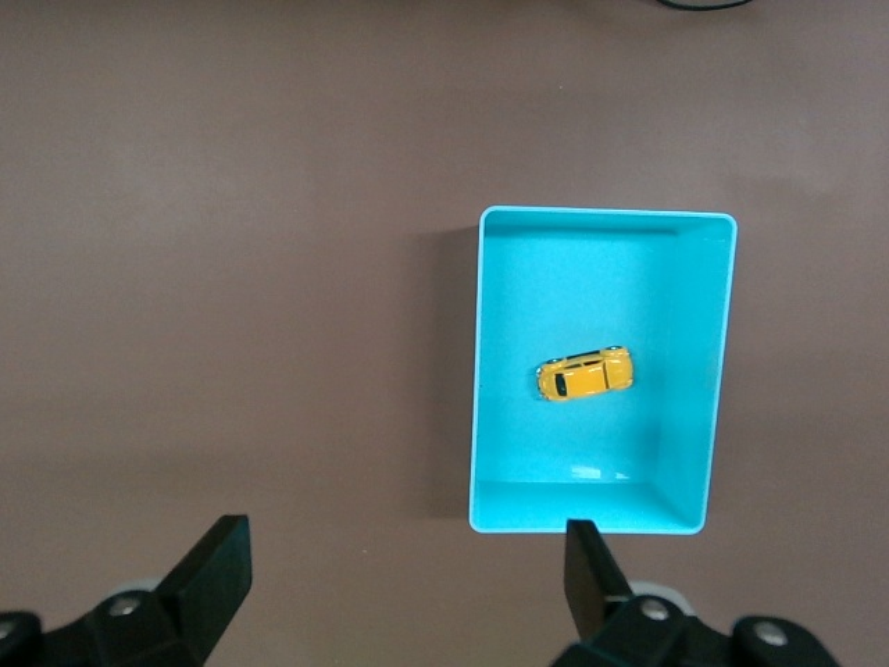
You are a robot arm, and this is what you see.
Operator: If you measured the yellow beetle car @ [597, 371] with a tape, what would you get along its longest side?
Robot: 10cm
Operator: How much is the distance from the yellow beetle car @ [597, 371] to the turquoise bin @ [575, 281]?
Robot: 10cm
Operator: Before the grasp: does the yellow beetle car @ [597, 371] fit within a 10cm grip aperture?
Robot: yep
